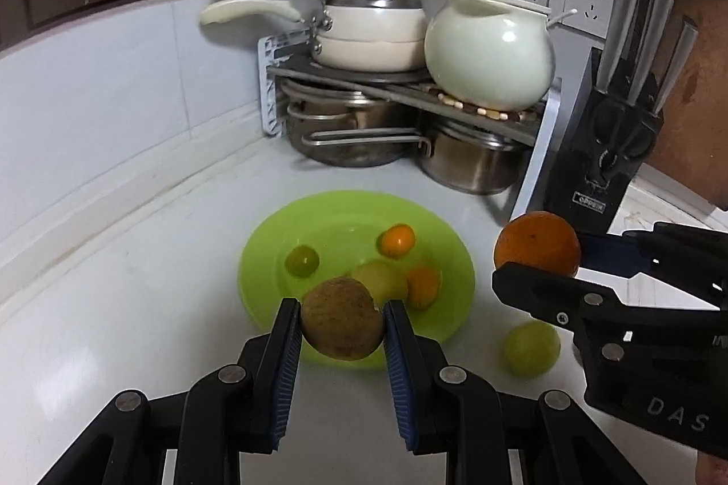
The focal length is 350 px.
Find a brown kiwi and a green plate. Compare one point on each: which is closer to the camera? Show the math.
Brown kiwi: pixel (342, 318), depth ~ 10.3 cm
Green plate: pixel (263, 252), depth ~ 34.0 cm
Depths: 10.3 < 34.0
Closer to the camera: brown kiwi
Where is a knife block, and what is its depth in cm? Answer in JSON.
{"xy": [609, 152], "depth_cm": 28.5}
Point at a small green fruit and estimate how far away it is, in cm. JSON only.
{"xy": [302, 261], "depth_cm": 32.0}
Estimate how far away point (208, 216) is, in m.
0.404
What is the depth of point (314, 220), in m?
0.387
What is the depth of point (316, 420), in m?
0.228
